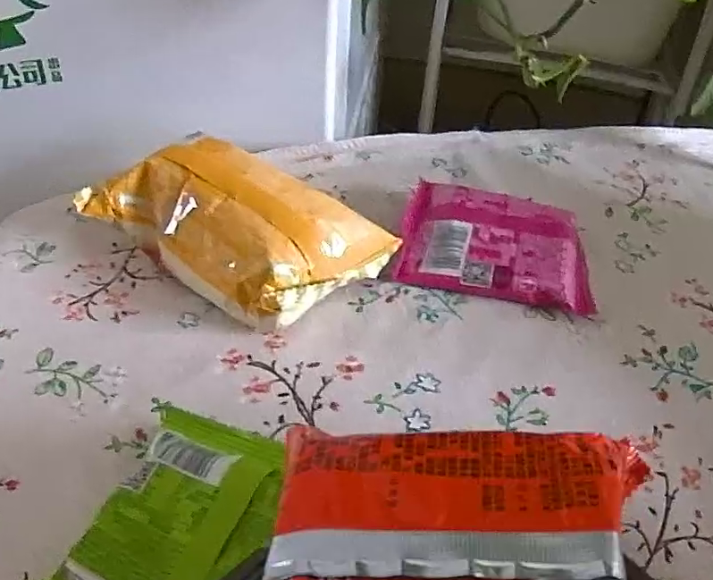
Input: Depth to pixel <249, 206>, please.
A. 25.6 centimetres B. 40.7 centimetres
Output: A.
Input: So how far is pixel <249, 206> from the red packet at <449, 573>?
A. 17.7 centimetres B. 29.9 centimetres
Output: A.
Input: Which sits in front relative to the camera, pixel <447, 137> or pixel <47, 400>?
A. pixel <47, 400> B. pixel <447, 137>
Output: A.
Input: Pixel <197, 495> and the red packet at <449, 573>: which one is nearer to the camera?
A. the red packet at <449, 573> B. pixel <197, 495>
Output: A.
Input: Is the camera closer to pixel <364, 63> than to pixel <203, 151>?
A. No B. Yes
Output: A.
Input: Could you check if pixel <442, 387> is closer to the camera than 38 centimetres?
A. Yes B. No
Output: A.
